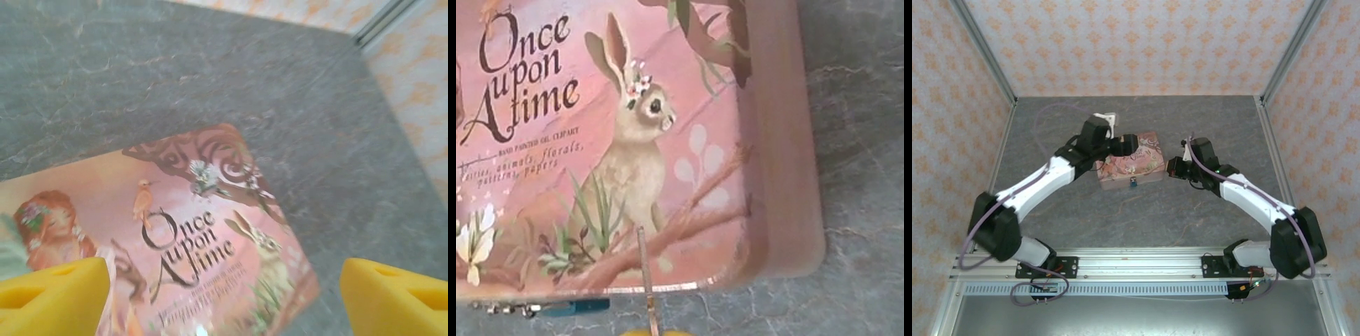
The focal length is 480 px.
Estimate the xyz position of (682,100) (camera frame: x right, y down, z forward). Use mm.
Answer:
(1, -21, 149)

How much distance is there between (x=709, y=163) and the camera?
14.1 cm

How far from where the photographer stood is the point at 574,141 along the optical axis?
0.172 meters

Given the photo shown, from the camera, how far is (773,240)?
0.476 feet

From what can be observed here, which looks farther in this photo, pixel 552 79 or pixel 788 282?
pixel 788 282

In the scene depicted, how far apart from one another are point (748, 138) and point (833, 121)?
0.085 meters

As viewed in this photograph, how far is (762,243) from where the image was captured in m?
0.139

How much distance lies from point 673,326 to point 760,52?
14.1 centimetres

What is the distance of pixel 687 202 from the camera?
0.143 m

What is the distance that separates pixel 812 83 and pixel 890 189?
0.190 ft

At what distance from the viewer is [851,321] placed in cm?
19.3

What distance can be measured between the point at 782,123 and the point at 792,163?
0.052 ft

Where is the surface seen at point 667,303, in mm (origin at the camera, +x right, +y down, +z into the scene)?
(-6, 67, 240)

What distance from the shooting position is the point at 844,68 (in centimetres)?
21.1

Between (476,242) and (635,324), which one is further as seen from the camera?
(635,324)

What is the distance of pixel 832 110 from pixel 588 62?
106mm

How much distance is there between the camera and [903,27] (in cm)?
20.1

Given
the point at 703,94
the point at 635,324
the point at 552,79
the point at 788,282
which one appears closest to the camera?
the point at 703,94

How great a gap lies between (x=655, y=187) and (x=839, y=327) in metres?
0.103

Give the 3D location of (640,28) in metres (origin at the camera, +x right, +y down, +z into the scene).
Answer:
(-0.013, -0.047, 0.164)

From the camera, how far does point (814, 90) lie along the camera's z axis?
217 millimetres

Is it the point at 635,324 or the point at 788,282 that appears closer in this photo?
the point at 788,282

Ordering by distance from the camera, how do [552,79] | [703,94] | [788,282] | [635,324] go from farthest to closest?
[635,324]
[788,282]
[552,79]
[703,94]
